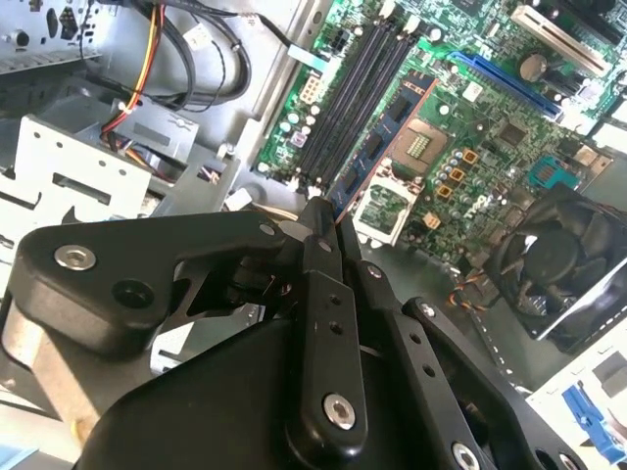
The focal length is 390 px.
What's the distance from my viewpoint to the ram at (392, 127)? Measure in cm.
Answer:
Maybe 14.0 cm.
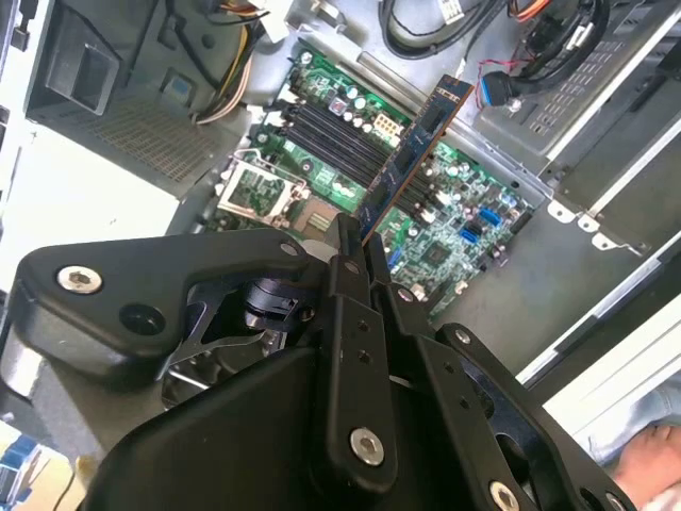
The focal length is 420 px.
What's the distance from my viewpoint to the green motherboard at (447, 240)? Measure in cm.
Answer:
Maybe 39.3 cm.
